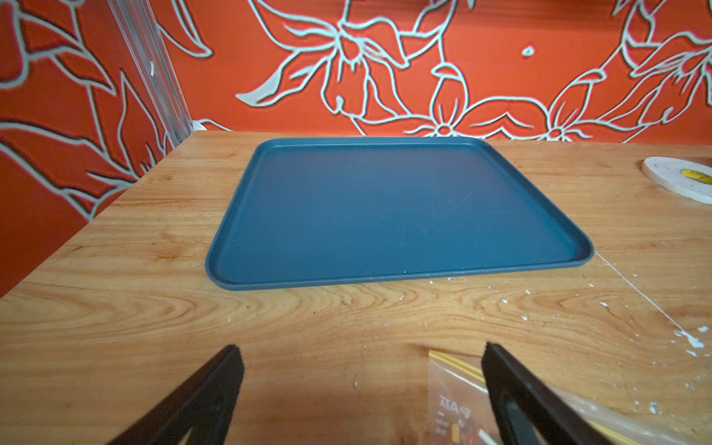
Relative to the jaws, the side-to-side position of the ziploc bag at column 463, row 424 is 6.4 cm right.
In image space, the end effector points at the ziploc bag after moving down.
Along the gripper's pointing direction, the blue tray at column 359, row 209 lies ahead of the fingertips by 21.2 cm.
